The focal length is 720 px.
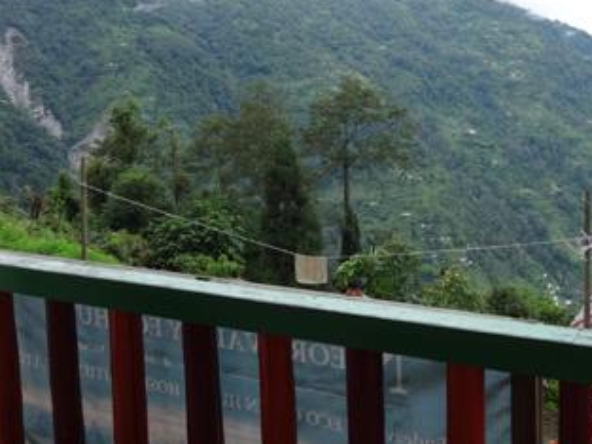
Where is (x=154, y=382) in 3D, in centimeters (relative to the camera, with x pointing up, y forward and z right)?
(-40, 186, -36)

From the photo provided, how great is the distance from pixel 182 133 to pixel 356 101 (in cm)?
828

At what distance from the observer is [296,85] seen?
27.3 m

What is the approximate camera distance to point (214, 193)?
73.4ft

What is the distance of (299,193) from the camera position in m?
20.8

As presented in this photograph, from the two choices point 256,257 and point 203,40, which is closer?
point 256,257

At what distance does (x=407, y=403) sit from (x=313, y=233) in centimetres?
1907

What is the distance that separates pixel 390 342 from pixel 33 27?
33.9 m

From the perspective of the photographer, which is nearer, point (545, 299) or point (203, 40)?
point (545, 299)

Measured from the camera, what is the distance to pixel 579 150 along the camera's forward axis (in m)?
22.5

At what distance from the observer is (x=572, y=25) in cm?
2732

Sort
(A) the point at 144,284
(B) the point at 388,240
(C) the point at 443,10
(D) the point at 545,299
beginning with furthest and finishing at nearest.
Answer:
(C) the point at 443,10, (B) the point at 388,240, (D) the point at 545,299, (A) the point at 144,284

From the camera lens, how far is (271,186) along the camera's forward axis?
21.0 m

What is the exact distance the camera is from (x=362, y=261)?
17.6 m

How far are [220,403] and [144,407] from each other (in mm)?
228

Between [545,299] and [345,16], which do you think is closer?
[545,299]

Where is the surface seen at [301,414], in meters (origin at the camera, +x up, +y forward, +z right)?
(-0.43, 1.67, 0.01)

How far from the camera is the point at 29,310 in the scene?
6.58 feet

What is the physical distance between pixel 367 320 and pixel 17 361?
1.10m

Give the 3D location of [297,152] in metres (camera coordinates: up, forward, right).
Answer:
(2.04, 20.81, 0.07)

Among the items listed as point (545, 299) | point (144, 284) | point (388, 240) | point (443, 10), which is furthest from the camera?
point (443, 10)

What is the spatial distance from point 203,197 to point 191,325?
2056 centimetres

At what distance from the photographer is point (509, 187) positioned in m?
20.8
